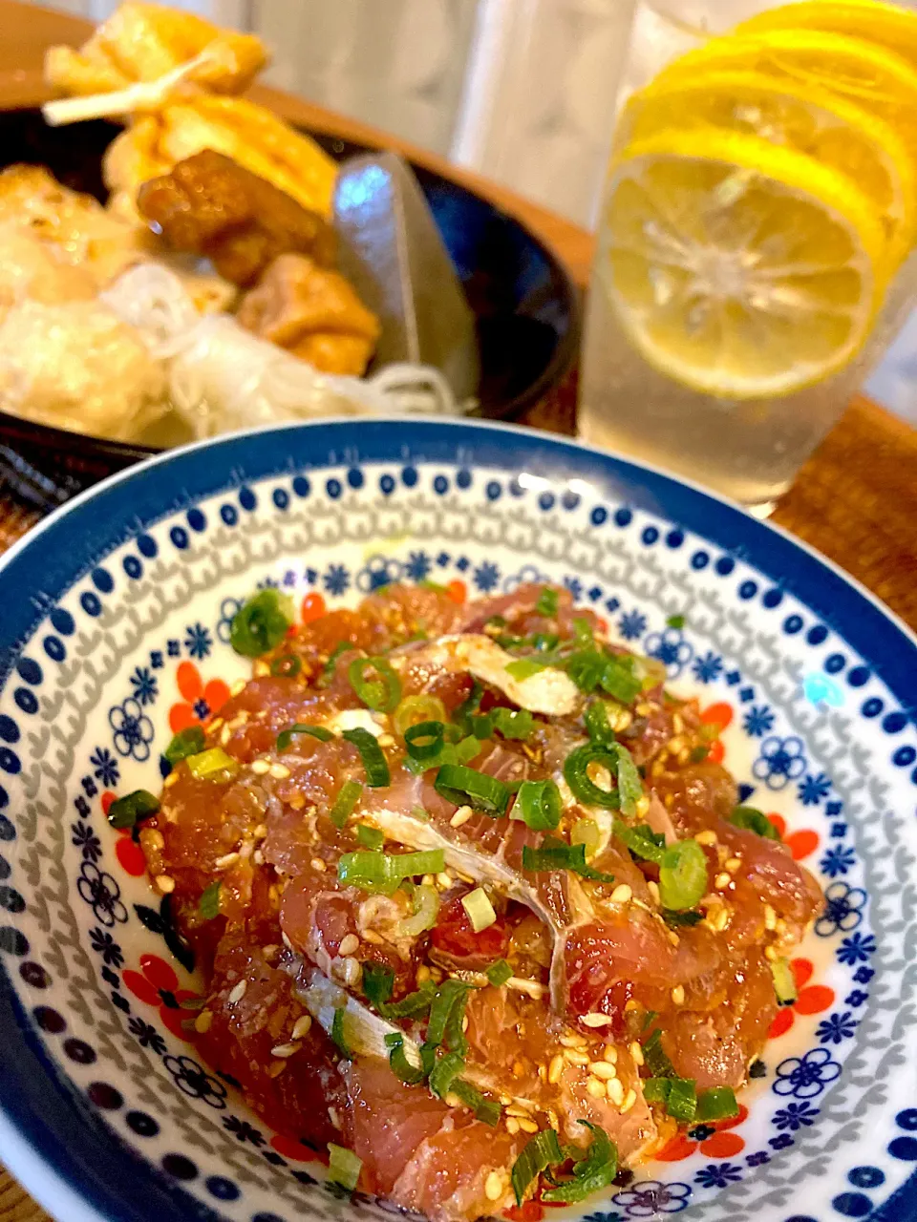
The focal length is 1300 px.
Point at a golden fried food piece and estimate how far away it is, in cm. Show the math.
Pixel: (225, 138)
Opposite edges: (117, 138), (332, 160)
Span in pixels = sqrt((332 - 117)**2 + (160 - 138)**2) = 216 px
Actual span ~ 5.6 cm
Depth = focal length * actual span / span in pixels = 1300 * 5.6 / 216 = 33.7 cm
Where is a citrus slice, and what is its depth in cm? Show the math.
Pixel: (740, 263)
Opposite edges: (612, 179), (864, 341)
Span in pixels = sqrt((864 - 612)**2 + (341 - 179)**2) = 300 px
Actual span ~ 6.2 cm
Depth = focal length * actual span / span in pixels = 1300 * 6.2 / 300 = 26.9 cm
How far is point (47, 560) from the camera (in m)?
0.205
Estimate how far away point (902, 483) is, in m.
0.318
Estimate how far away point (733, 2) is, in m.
0.256
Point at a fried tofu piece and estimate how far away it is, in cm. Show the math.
Pixel: (232, 218)
Opposite edges: (142, 188), (332, 252)
Span in pixels = sqrt((332 - 142)**2 + (252 - 188)**2) = 200 px
Actual span ~ 4.7 cm
Depth = focal length * actual span / span in pixels = 1300 * 4.7 / 200 = 30.6 cm
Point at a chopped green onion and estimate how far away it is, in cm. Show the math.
Pixel: (387, 869)
Opposite edges: (337, 874), (445, 862)
Span in pixels = sqrt((445 - 337)**2 + (874 - 862)**2) = 109 px
Actual span ~ 1.6 cm
Depth = focal length * actual span / span in pixels = 1300 * 1.6 / 109 = 19.1 cm
